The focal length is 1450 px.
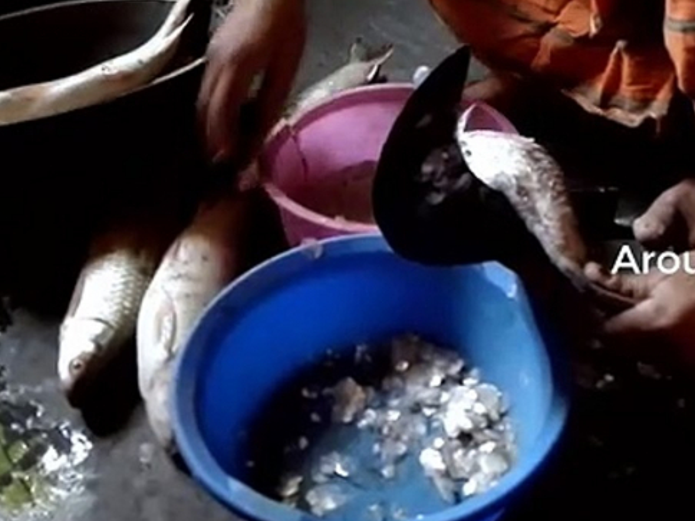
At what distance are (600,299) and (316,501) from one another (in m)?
0.30

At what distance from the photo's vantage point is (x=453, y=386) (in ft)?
4.31

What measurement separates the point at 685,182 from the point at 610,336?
0.29 metres

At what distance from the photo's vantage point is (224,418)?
127 cm

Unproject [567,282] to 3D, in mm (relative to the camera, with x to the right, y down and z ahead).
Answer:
(180, 18, 1180)

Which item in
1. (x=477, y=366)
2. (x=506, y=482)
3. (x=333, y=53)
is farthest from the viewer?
(x=333, y=53)

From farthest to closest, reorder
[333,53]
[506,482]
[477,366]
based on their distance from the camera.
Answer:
[333,53]
[477,366]
[506,482]

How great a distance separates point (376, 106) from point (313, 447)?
1.29 feet

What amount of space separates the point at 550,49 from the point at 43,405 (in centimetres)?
60

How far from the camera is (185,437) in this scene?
1.15 m

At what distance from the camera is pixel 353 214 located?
146cm

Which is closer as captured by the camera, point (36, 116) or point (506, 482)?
point (506, 482)

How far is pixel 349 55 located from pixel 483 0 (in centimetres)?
38

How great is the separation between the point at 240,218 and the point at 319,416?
261 mm

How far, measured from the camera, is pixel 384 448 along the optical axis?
1.27 metres

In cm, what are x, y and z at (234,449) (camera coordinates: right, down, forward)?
(-10, 17, 127)

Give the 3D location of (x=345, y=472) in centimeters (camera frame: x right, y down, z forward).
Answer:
(0, 18, 126)

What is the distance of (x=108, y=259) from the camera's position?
1473 mm

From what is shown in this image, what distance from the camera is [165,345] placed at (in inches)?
53.3

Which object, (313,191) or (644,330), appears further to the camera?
(313,191)

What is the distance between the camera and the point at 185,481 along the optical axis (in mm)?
1357

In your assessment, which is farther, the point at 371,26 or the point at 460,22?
the point at 371,26

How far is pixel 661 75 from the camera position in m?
1.30
